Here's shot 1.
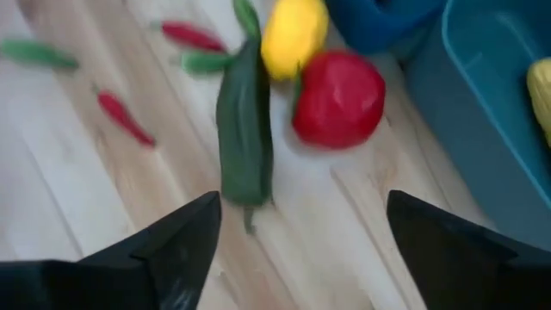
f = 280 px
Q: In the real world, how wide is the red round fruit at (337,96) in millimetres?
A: 55 millimetres
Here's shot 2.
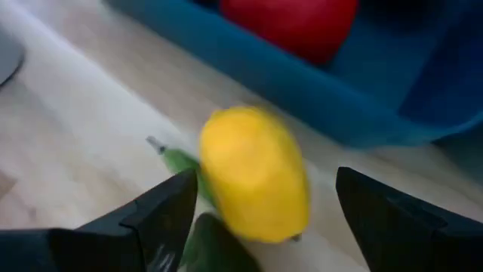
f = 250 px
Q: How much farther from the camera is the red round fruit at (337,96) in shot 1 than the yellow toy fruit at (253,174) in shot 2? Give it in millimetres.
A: 78 millimetres
